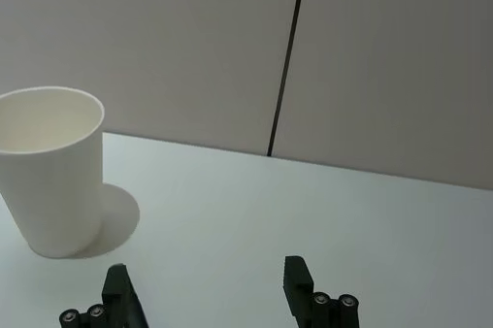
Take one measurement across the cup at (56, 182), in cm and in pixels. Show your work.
Physical size ≈ 14.3 cm
Opposite edges: (23, 89), (82, 257)
Apparent size = √((82 - 23)² + (257 - 89)²) = 178 px
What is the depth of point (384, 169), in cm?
40.2
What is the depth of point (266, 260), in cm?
31.6
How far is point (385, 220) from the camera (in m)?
0.35
